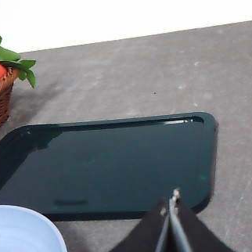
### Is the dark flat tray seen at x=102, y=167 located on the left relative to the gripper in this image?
yes

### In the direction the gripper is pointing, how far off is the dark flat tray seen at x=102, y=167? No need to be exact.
9 inches

